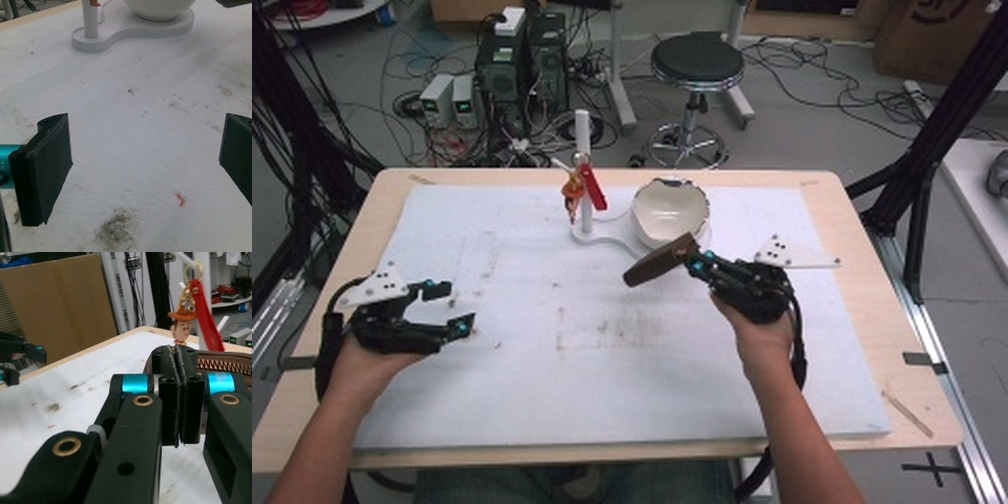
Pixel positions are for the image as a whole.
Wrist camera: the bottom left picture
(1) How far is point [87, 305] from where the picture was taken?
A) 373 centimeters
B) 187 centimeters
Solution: B
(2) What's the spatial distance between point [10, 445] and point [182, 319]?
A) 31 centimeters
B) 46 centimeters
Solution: A
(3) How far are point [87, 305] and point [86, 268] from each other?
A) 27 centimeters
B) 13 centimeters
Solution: A
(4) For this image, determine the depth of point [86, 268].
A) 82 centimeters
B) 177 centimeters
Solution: B
